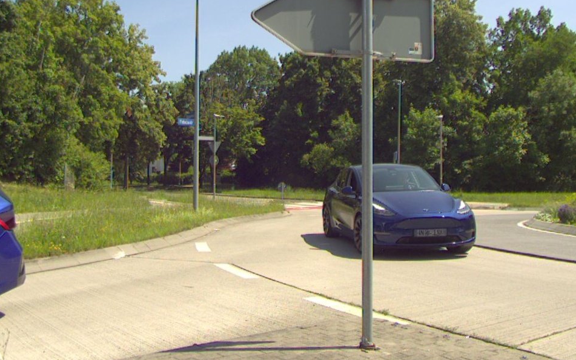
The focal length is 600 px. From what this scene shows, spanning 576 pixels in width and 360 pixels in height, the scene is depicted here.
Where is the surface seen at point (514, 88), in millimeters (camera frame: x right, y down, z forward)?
(19060, -7564, 53982)

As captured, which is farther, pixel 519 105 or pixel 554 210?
pixel 519 105

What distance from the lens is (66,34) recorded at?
3578cm

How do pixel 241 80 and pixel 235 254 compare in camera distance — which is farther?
pixel 241 80

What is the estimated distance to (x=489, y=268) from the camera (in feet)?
29.6

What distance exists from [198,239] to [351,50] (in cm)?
874

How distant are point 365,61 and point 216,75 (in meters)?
57.6

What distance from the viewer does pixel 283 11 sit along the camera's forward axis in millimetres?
4310

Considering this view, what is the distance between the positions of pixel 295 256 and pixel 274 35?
6.15 meters

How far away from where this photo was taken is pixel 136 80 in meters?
48.4

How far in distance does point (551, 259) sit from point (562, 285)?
2.15m

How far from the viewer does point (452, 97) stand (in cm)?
5295

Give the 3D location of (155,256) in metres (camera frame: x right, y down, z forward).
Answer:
(-2.30, 1.26, 10.12)

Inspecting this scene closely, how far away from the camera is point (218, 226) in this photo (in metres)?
15.2

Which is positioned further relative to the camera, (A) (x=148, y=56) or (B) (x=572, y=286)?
(A) (x=148, y=56)

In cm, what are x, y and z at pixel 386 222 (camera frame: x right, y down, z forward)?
(167, 70, 1072)

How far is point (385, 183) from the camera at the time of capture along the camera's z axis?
12.4 m

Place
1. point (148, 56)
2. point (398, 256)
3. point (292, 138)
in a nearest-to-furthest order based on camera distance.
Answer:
point (398, 256) < point (148, 56) < point (292, 138)

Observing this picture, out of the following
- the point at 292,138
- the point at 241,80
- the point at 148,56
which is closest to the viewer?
the point at 148,56

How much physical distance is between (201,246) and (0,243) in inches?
222

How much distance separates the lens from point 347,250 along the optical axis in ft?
35.9

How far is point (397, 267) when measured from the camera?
905cm

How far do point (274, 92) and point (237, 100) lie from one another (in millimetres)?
4561
